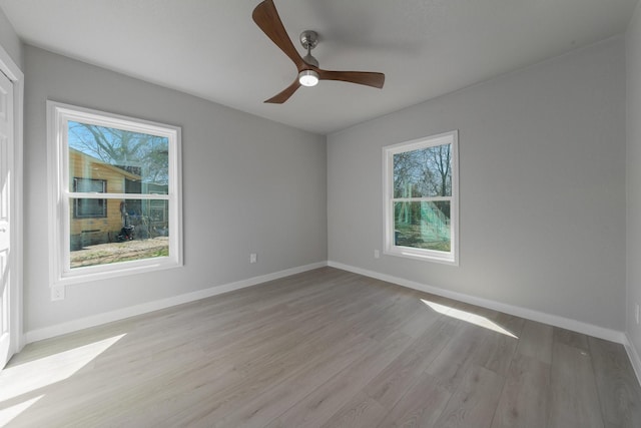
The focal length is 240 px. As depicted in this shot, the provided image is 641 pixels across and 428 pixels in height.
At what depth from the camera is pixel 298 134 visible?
4.25 metres

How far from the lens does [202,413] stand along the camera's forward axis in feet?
4.51

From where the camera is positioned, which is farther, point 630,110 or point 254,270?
point 254,270

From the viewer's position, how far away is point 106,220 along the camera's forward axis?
100 inches

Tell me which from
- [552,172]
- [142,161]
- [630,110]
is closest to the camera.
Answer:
[630,110]

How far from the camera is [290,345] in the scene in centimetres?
205

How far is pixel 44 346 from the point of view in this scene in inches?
80.3

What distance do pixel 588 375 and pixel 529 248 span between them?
1.15 meters

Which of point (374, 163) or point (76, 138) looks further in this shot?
point (374, 163)

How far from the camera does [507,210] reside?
2.60 metres

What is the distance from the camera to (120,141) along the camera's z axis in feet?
8.63

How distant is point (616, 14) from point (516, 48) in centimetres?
58

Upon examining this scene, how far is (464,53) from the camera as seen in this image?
2.22 meters

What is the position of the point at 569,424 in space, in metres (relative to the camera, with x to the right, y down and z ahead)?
(1.34, 1.14, 1.30)

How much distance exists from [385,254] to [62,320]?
12.4ft

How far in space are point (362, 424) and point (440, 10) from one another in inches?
108

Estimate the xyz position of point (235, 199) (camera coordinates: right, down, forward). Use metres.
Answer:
(-1.21, -0.20, 3.44)

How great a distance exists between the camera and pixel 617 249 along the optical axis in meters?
2.04

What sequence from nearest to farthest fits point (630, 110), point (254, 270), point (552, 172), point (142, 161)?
1. point (630, 110)
2. point (552, 172)
3. point (142, 161)
4. point (254, 270)

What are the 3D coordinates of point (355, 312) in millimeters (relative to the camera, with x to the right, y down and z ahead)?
(386, 1097, 2682)

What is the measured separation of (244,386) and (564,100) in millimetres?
3614

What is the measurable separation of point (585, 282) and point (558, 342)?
620mm

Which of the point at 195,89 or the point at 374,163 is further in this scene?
the point at 374,163
